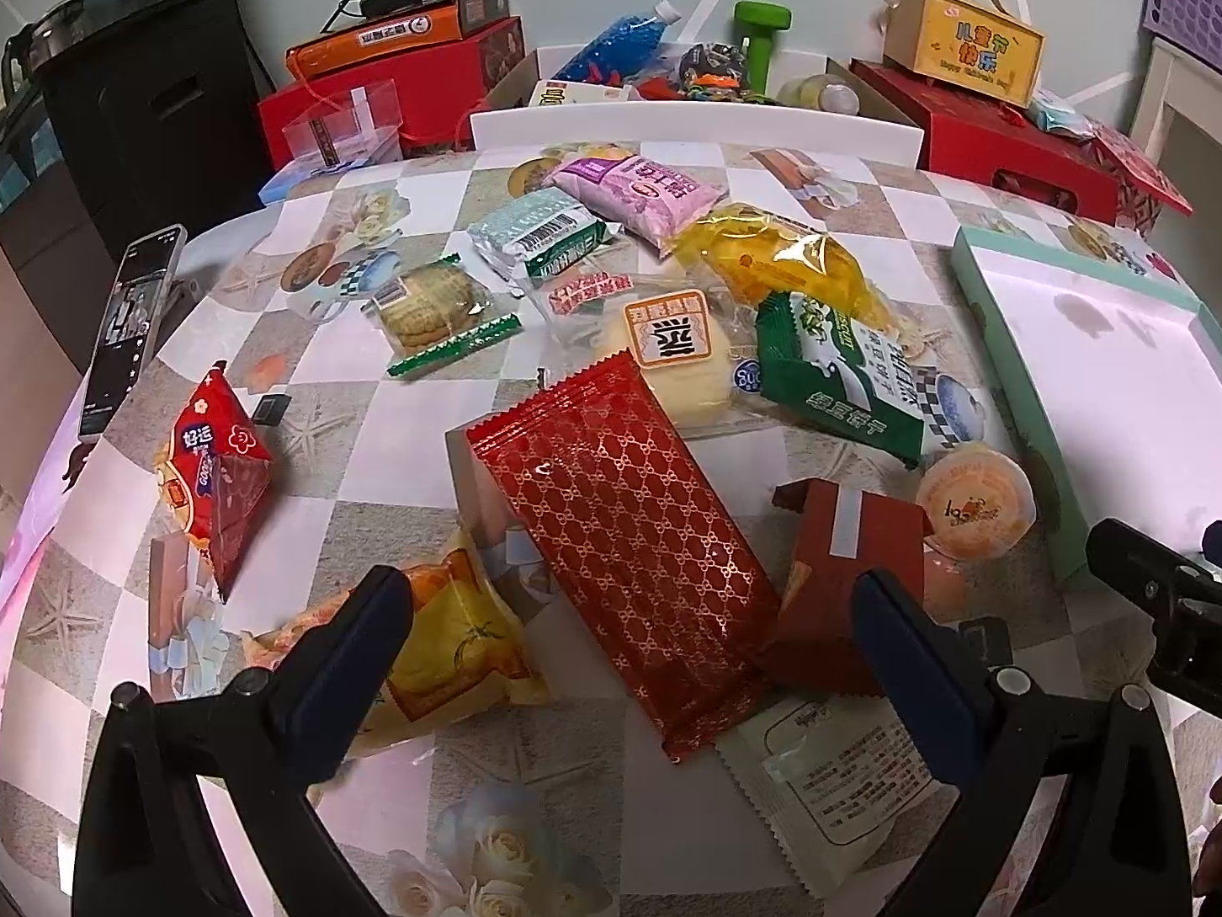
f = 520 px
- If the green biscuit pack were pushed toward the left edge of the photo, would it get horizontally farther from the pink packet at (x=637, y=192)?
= no
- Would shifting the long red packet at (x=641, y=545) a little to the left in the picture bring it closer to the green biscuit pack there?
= no
